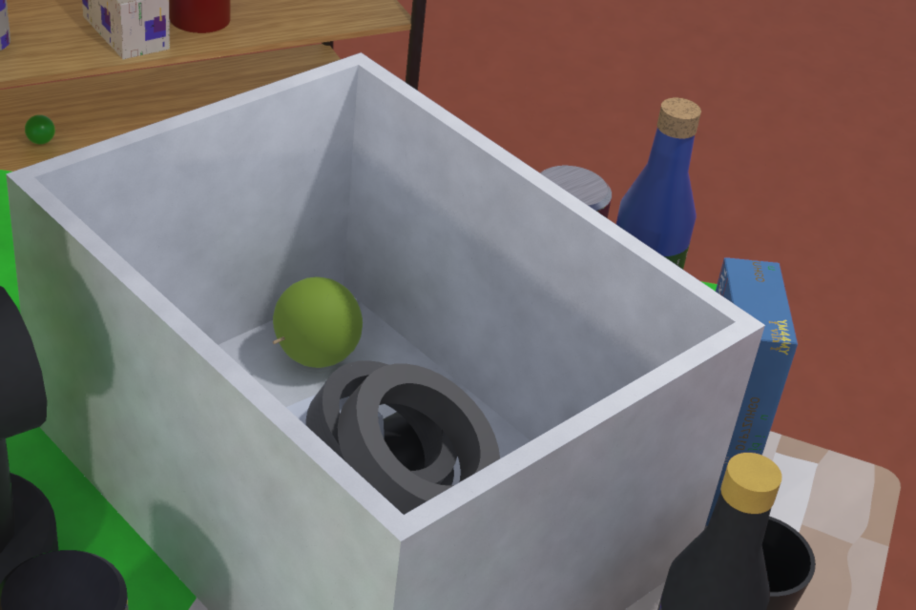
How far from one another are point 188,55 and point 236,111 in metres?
0.838

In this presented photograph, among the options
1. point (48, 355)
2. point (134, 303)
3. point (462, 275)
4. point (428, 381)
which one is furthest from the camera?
point (462, 275)

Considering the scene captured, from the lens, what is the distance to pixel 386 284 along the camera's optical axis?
1.218 meters

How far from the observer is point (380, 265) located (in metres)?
1.215

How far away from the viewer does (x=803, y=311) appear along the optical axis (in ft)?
8.353

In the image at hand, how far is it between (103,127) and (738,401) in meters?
1.325

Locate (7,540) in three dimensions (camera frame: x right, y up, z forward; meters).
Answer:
(-0.294, -0.154, 0.973)

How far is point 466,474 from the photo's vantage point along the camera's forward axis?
0.962 meters

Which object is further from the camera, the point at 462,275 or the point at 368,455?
the point at 462,275

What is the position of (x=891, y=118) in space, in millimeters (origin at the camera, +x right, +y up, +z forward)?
(897, 386, 3089)

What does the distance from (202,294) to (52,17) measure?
2.953 feet

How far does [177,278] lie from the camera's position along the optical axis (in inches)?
44.26

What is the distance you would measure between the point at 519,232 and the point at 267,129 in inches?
8.06

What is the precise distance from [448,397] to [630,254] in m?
0.153

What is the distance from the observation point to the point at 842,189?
2.859 m

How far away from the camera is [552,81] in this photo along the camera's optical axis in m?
3.067

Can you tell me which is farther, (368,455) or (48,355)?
(48,355)

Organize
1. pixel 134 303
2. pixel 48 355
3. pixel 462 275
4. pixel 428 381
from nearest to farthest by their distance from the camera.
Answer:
pixel 134 303 → pixel 428 381 → pixel 48 355 → pixel 462 275

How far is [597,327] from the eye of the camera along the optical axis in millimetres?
1037

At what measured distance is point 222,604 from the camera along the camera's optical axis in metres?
0.971

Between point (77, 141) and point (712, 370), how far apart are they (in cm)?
133.3

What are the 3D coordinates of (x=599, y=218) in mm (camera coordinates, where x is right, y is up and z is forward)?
(96, 58, 1008)

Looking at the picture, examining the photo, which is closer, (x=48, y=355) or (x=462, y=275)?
(x=48, y=355)
